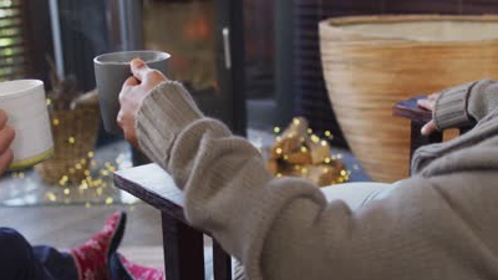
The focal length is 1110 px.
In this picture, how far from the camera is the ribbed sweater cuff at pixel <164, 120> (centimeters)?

Around 148.1 cm.

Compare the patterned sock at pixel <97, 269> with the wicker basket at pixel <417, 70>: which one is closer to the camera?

Going with the patterned sock.

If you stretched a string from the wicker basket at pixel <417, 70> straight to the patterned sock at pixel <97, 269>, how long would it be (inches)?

They're about 38.1 in apart.

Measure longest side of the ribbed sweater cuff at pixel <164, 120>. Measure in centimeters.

That's around 10.6 cm.

